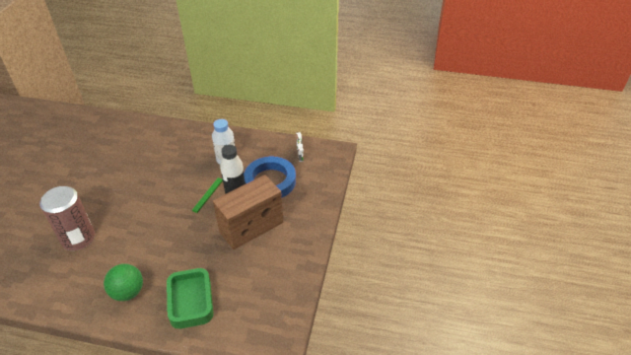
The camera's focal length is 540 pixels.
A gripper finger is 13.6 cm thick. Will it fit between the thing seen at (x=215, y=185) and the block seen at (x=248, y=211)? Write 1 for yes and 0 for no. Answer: 0
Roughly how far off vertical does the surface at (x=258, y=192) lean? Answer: 90°
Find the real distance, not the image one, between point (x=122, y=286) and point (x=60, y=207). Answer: 19.0 cm
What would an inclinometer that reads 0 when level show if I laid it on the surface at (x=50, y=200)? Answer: 0°
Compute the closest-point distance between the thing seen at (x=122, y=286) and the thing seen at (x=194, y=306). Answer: 4.2 cm
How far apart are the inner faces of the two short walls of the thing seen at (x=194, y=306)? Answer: 8.8 cm
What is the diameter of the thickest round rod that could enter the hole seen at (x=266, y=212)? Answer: 2.4 cm
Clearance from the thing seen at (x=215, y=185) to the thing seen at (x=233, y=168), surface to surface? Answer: 2.9 cm
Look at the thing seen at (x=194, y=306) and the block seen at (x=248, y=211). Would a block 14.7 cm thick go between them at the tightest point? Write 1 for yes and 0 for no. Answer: 0
